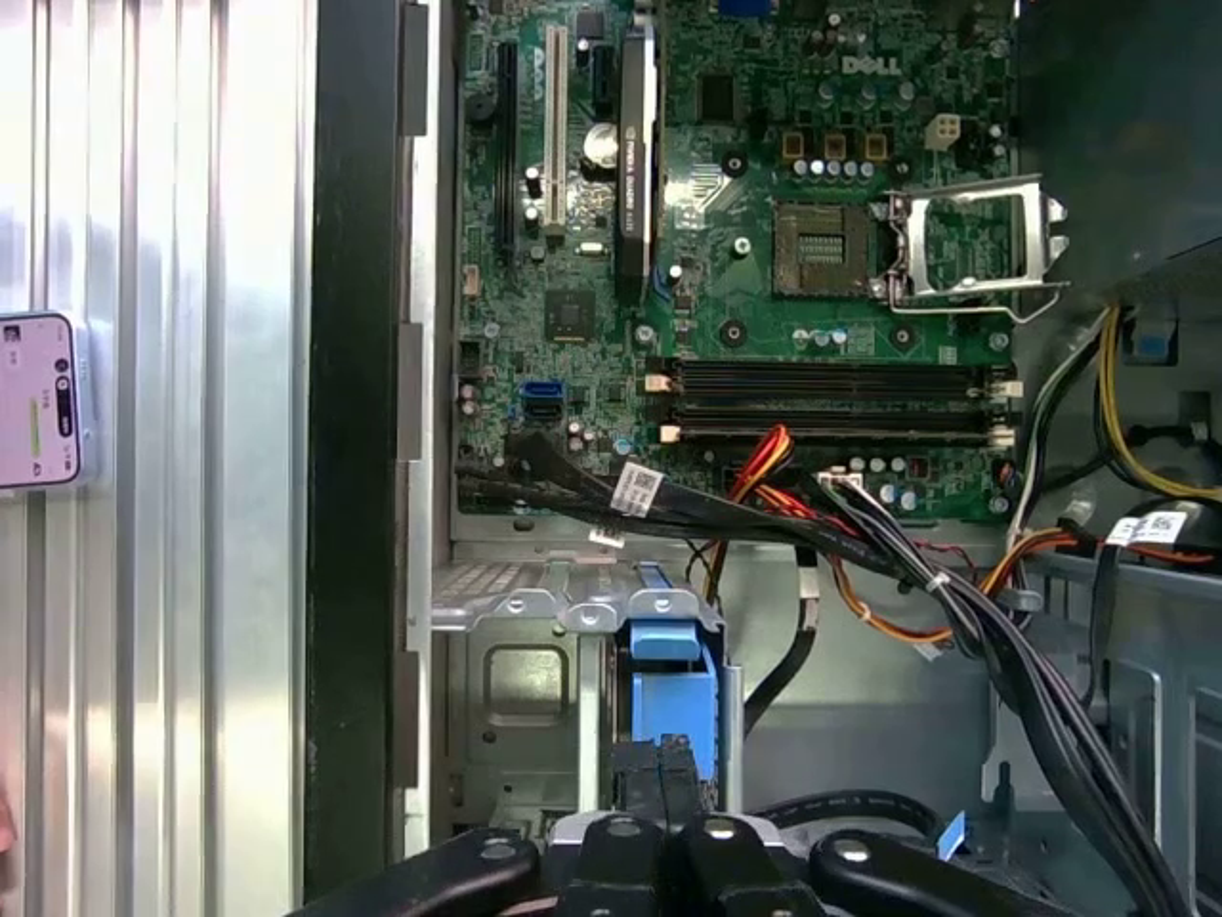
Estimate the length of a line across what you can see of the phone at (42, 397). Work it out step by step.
Actual size ≈ 7.7 cm
Endpoints: (42, 312), (42, 488)
Apparent size = 488 - 312 = 176 px
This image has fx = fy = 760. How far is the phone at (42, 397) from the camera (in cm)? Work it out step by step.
Distance from the camera = focal length * actual size / apparent size = 760 * 7.7 / 176 = 33.2 cm
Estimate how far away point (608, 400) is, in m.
0.328
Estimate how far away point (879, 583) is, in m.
0.345
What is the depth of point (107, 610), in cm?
33.8
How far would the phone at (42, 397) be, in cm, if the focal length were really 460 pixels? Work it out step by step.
Distance from the camera = focal length * actual size / apparent size = 460 * 7.7 / 176 = 20.1 cm
